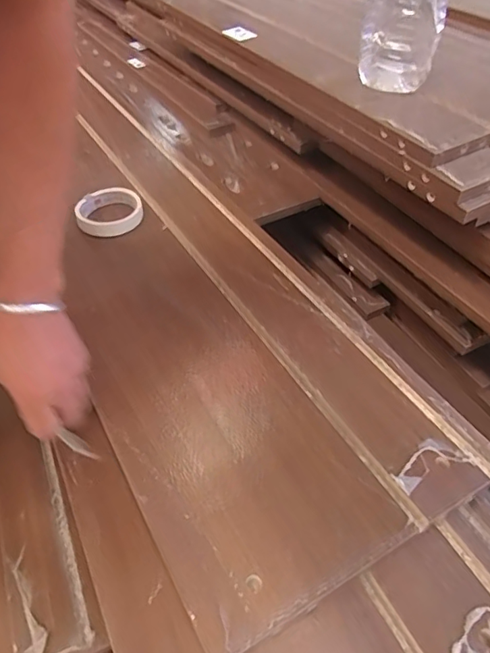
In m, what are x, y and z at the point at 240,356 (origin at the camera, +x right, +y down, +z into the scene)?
(-0.005, 0.032, 0.533)

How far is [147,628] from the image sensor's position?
0.376m

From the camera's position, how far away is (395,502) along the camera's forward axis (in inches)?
16.82

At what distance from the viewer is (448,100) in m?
0.691

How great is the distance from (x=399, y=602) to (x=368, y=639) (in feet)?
0.129

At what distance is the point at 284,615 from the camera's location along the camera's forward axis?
367 mm

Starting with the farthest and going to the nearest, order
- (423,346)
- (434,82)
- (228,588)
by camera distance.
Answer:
1. (423,346)
2. (434,82)
3. (228,588)

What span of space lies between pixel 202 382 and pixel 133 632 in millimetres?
221

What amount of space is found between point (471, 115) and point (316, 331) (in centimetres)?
36.6

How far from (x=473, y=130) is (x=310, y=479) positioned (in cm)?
48.5

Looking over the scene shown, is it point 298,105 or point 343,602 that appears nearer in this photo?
point 343,602

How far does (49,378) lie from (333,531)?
0.268 metres

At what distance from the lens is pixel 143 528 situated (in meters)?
0.422

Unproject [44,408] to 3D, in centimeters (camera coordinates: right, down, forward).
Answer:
(-17.1, 7.0, 41.7)

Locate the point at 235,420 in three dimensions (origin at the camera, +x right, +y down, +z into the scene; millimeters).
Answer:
(-9, 90, 480)

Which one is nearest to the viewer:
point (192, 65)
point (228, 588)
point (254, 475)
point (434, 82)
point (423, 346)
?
point (228, 588)

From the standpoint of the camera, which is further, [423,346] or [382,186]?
[423,346]

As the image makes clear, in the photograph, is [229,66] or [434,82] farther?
[229,66]

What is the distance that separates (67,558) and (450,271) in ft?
1.956

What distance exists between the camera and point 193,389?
50.1 cm

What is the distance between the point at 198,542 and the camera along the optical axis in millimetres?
401

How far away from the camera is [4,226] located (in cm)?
40.1

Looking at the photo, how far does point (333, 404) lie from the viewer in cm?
49.3
